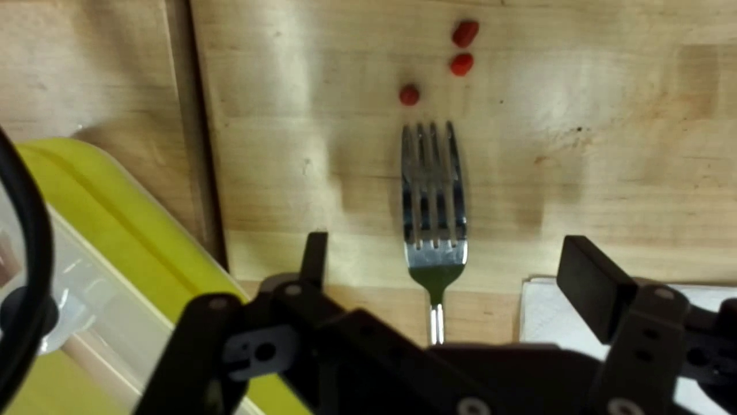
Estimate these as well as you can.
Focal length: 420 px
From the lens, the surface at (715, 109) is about 0.16 metres away.
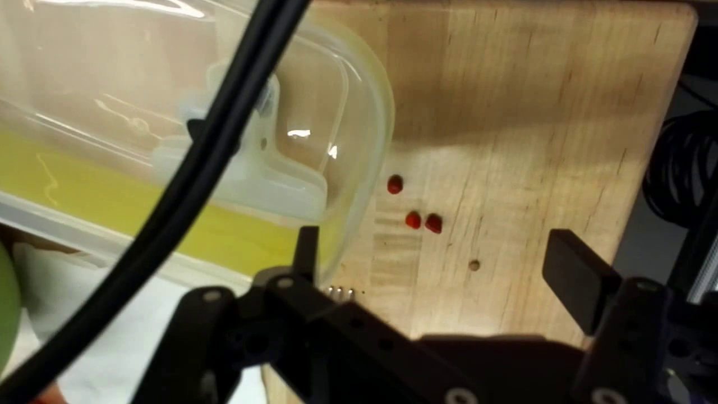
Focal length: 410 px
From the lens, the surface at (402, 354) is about 0.08 metres away.
